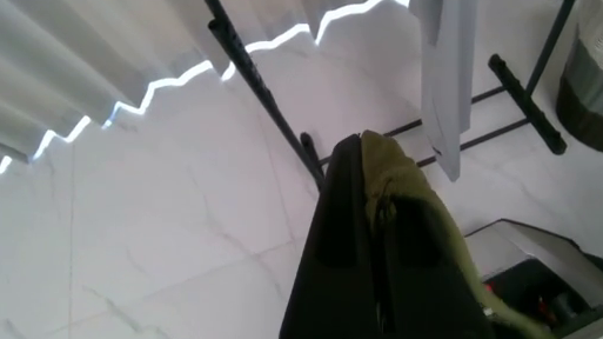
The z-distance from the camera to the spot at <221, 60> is 1.58 m.
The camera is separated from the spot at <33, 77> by 1.40 m.
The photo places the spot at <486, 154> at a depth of 1.17 m.
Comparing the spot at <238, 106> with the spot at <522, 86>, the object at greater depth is the spot at <238, 106>.
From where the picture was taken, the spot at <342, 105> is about 1.39 m away.
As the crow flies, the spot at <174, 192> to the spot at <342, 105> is 0.68 m.
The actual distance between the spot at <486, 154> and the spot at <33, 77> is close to 1.57 m.
